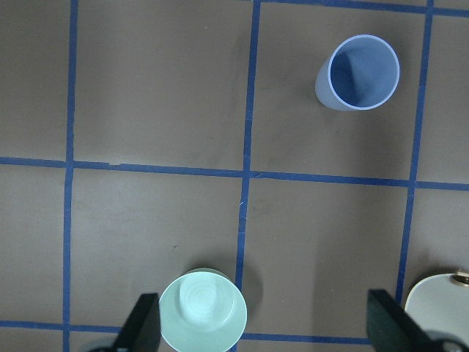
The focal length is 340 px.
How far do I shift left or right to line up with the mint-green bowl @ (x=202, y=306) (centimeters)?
left by 6.2 centimeters
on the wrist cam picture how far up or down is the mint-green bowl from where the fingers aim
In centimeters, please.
down by 16.0 centimeters
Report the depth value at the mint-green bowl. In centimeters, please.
48.7 centimeters
